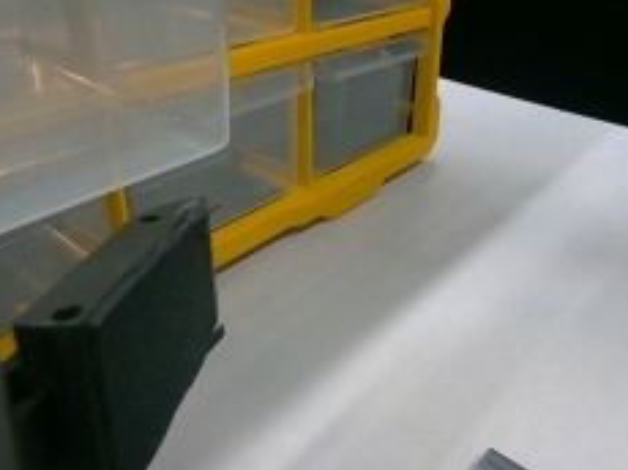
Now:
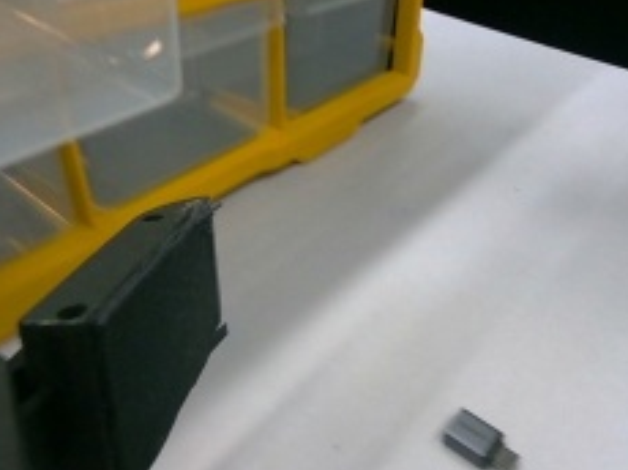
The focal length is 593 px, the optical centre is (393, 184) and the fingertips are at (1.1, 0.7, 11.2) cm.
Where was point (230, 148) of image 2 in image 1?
[260, 205]
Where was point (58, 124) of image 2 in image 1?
[111, 175]
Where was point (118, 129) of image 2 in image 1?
[162, 186]
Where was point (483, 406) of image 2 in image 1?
[510, 446]
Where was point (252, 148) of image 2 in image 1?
[281, 205]
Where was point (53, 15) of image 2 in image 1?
[114, 80]
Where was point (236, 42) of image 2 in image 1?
[268, 106]
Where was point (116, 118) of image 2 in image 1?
[165, 168]
